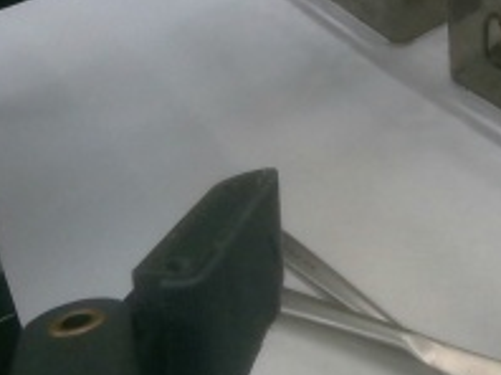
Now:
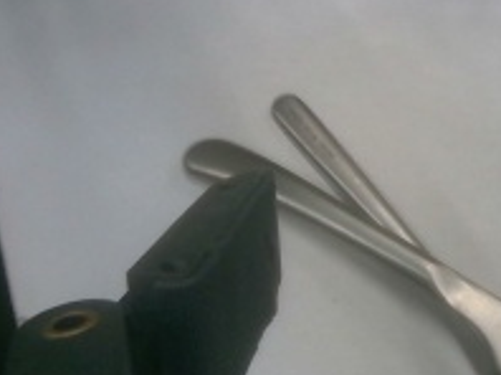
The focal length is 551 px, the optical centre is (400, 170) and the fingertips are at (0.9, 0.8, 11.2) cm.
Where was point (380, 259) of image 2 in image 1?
[365, 340]
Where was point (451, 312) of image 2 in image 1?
[429, 370]
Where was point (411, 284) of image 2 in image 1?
[393, 354]
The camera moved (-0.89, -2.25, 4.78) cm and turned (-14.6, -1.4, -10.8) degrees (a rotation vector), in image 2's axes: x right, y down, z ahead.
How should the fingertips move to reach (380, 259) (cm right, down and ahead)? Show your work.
Match in image 1: (365, 340)
Lens distortion: small
Corrected for the turn = (365, 340) rotated by (14.6, 1.4, 10.8) degrees = (363, 187)
Parallax in y = 187 - 259 = -72 px
Pixels from centre = 187 - 170 = 17 px
Depth = (focal length * move down - pixels from centre * move ahead) / parallax = (551 * (-2.25) - 17 * 4.78) / (-72) = (-1239.75 - 81.26) / (-72) = -1321.01 / (-72) = 18.3 cm
Right of the camera = (x - centre x) * depth / focal length = (380 - 400) * 18.3 / 551 = -0.7 cm
Down from the camera = (y - centre y) * depth / focal length = (259 - 170) * 18.3 / 551 = 3.0 cm
From the fingertips = (right, down, depth) - fingertips = (-0.7, 3.0, 18.3) - (0.9, 0.8, 11.2) = (-1.6, 2.2, 7.1) cm
If I closed now, would that point be between the fingertips? no
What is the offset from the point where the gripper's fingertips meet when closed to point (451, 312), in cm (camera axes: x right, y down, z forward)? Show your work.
Match in image 1: (429, 370)
Lens distortion: small
Corrected for the turn = (429, 370) rotated by (14.6, 1.4, 10.8) degrees = (417, 225)
Parallax in y = 225 - 312 = -87 px
Pixels from centre = 225 - 170 = 55 px
Depth = (focal length * move down - pixels from centre * move ahead) / parallax = (551 * (-2.25) - 55 * 4.78) / (-87) = (-1239.75 - 262.9) / (-87) = -1502.65 / (-87) = 17.3 cm
Right of the camera = (x - centre x) * depth / focal length = (451 - 400) * 17.3 / 551 = 1.6 cm
Down from the camera = (y - centre y) * depth / focal length = (312 - 170) * 17.3 / 551 = 4.5 cm
From the fingertips = (right, down, depth) - fingertips = (1.6, 4.5, 17.3) - (0.9, 0.8, 11.2) = (0.7, 3.7, 6.1) cm
If I closed now, would that point be between the fingertips? no
